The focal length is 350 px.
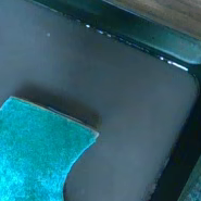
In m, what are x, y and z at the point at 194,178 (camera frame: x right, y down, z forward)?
(0.064, 0.054, 0.254)

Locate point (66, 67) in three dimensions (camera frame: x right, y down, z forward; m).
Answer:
(-0.026, -0.024, 0.268)

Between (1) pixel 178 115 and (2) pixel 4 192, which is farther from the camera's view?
(1) pixel 178 115

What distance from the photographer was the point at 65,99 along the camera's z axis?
0.265m

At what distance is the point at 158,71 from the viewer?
272mm

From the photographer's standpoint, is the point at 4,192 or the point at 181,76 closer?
the point at 4,192

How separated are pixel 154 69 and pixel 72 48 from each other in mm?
62

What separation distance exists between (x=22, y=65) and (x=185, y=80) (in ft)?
0.393

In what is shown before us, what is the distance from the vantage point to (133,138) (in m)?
0.265

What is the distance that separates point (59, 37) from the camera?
0.885ft

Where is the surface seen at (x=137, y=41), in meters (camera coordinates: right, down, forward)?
(0.025, -0.042, 0.270)

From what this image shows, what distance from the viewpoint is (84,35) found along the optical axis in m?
0.271

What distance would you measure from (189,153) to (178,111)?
36mm

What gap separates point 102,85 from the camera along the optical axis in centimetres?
26.8

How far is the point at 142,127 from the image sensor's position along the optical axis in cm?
26.6

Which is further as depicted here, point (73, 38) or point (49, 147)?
point (73, 38)

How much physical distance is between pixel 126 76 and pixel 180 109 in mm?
45

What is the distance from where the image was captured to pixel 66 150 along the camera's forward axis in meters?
0.232

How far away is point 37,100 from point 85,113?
0.037 m

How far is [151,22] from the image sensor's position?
23.8 cm

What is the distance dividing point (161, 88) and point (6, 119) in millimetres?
115
